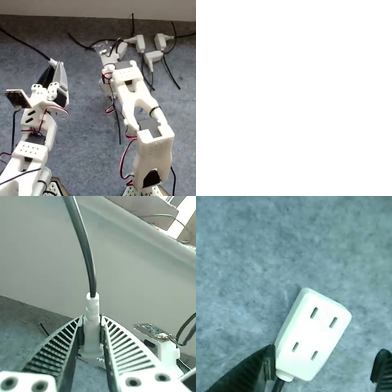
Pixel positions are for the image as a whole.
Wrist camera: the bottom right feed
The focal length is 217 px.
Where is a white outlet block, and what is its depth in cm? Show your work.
Location: (314, 333)
Opposite edges: (282, 326), (331, 352)
Span in the image = √((331 - 282)² + (352 - 326)²) = 55 px
Actual span ≈ 3.3 cm
Distance from the camera = focal length × actual span / span in the image = 217 × 3.3 / 55 = 13.0 cm
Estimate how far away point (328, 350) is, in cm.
12.2
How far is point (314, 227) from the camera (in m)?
0.127
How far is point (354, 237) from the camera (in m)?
0.130
